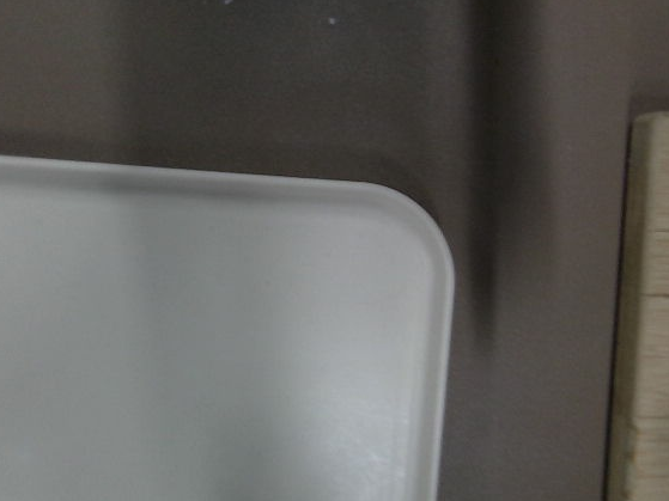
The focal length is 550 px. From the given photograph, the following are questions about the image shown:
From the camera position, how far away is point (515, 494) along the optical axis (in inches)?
8.60

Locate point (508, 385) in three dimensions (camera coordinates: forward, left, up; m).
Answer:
(0.213, -0.067, -0.052)

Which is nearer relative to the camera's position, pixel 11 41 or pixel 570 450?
pixel 11 41

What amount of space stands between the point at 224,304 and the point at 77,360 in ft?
0.19

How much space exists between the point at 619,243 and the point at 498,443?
9.0cm

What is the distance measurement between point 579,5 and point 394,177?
0.09 m

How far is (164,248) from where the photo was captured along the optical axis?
8.07 inches

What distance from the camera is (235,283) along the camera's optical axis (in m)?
0.21

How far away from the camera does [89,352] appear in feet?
0.69

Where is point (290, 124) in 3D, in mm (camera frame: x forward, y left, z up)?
(200, 16, 45)

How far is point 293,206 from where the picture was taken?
0.20 meters

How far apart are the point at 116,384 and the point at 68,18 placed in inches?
5.23

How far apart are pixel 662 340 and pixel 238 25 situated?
187 mm

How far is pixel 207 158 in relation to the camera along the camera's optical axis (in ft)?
0.66

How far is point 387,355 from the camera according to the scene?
21.1 centimetres

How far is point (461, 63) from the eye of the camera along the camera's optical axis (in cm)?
19.7

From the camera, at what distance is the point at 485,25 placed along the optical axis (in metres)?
0.20

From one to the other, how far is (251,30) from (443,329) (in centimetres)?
13.0

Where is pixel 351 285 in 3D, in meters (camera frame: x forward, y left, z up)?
(0.208, -0.006, -0.013)

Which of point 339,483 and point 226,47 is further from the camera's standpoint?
point 339,483
